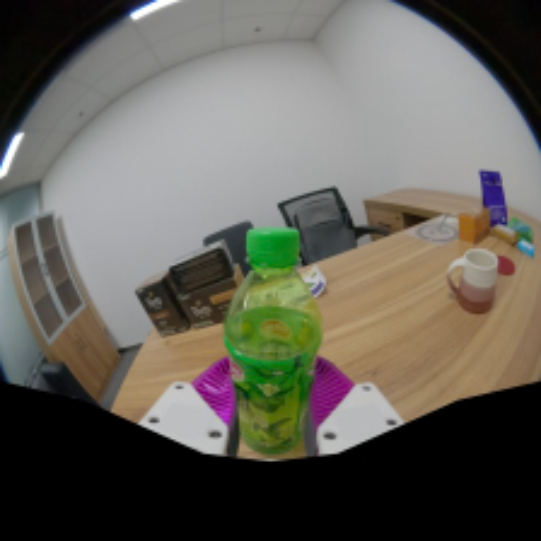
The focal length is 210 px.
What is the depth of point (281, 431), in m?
0.11
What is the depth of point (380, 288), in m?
0.38
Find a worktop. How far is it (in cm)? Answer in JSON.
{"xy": [399, 327], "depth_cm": 27.0}
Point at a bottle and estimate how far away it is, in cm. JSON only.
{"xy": [271, 344], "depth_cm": 8.9}
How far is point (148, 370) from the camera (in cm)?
36.7
